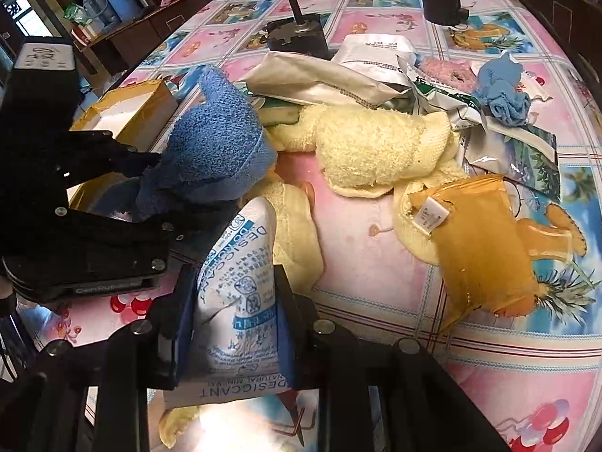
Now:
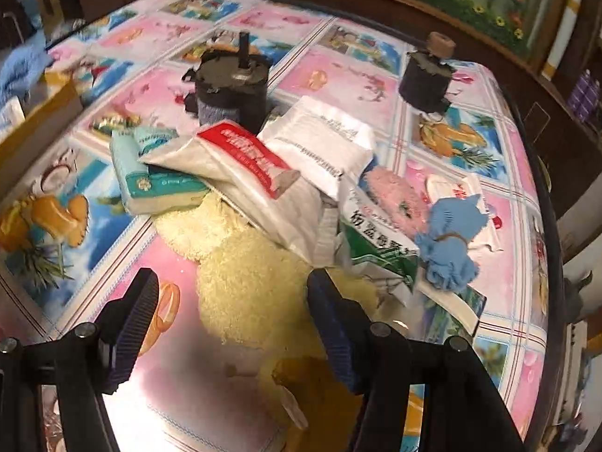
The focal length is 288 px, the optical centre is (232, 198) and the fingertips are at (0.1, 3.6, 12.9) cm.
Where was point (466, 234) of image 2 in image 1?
[509, 79]
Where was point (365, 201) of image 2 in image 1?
[421, 73]
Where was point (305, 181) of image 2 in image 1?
[375, 78]
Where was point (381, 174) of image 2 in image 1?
[429, 61]
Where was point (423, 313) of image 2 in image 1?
[504, 147]
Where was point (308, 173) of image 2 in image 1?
[375, 75]
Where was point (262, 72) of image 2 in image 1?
[316, 23]
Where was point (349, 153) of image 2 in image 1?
[398, 55]
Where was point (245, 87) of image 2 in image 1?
[308, 33]
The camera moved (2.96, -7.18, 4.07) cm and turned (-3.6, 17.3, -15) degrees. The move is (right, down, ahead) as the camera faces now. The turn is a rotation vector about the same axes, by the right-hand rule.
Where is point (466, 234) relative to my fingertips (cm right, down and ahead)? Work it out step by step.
Same point in image 1: (509, 79)
Lens distortion: too large to triangulate
Depth by eye ≈ 14.2 cm
Right of the camera ≈ 15.5 cm
Down from the camera ≈ 2.4 cm
Offset = (right, down, depth) - fingertips = (15.5, 2.4, 14.2) - (0.1, 3.6, 12.9) = (15.4, -1.2, 1.3) cm
If I closed now, would that point be between the fingertips? no
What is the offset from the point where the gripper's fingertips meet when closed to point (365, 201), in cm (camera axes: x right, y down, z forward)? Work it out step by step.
Same point in image 1: (421, 73)
Lens distortion: too large to triangulate
Depth by eye ≈ 15.3 cm
Right of the camera ≈ 7.7 cm
Down from the camera ≈ 0.1 cm
Offset = (right, down, depth) - fingertips = (7.7, 0.1, 15.3) - (0.1, 3.6, 12.9) = (7.6, -3.5, 2.4) cm
If I closed now, would that point be between the fingertips? no
